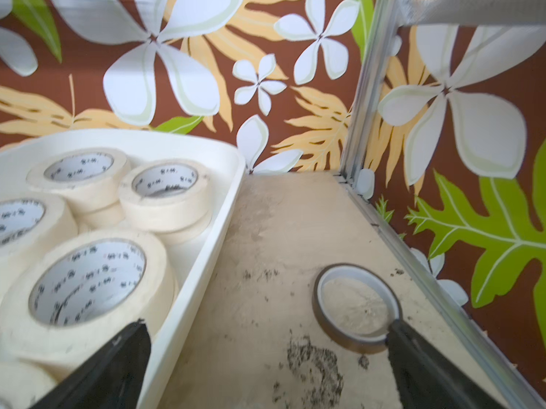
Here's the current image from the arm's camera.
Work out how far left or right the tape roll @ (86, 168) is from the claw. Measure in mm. 274 left
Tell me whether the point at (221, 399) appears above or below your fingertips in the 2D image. below
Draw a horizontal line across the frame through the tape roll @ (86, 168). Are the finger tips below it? yes
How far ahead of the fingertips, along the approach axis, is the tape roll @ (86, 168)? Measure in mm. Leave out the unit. 289
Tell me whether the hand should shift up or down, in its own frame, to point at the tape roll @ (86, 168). down
